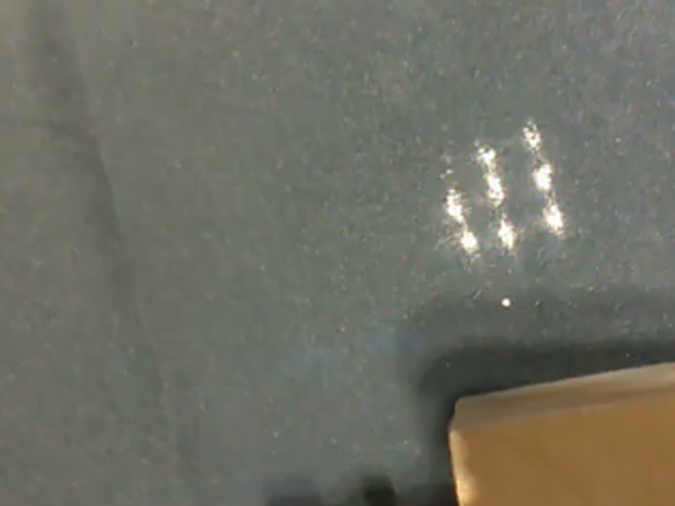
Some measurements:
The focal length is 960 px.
Query: Is distance camera to point (35, 267) smaller than 10 cm?
1) Yes
2) No
Result: 2) No
Query: Which lies at a shorter distance from the camera: point (270, 152) or point (530, 440)?
1) point (270, 152)
2) point (530, 440)
Result: 2) point (530, 440)
Query: Work out how far point (464, 417) is from the camera's viewpoint.
1) 45 cm
2) 21 cm
3) 9 cm
Result: 2) 21 cm
Query: Quick one: depth of point (75, 440)?
1) 83 cm
2) 57 cm
3) 39 cm
4) 27 cm
Result: 4) 27 cm
Query: Can you tell how far point (13, 225) is from the camera?
1) 27 cm
2) 15 cm
3) 50 cm
4) 91 cm
Result: 1) 27 cm
Query: Tell me how far into the scene point (253, 80) sits, measured from the camera.
1) 13 cm
2) 26 cm
Result: 2) 26 cm
